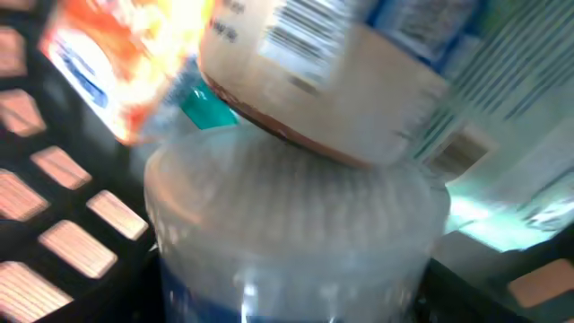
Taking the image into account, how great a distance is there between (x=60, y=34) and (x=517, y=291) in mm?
215

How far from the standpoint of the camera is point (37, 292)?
0.101 metres

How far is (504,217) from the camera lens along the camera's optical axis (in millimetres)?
116

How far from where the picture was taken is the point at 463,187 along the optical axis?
11.4 centimetres

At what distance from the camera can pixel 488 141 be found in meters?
0.102

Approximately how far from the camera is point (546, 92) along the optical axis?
9.0cm

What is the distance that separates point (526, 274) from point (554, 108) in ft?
0.279

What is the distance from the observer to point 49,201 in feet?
0.392

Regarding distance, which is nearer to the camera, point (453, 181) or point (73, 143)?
point (453, 181)

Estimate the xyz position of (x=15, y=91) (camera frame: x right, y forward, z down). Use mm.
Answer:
(-115, 121, -30)

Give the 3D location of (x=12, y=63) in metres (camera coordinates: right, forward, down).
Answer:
(-0.114, 0.118, -0.041)

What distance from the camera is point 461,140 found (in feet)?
0.348

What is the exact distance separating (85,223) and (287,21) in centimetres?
12.3

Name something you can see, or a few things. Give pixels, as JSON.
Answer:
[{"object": "clear tub", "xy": [296, 215]}]

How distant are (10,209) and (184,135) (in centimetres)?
7.1

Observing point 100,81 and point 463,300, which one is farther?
point 100,81

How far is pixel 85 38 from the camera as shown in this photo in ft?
0.324

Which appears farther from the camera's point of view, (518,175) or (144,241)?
(144,241)
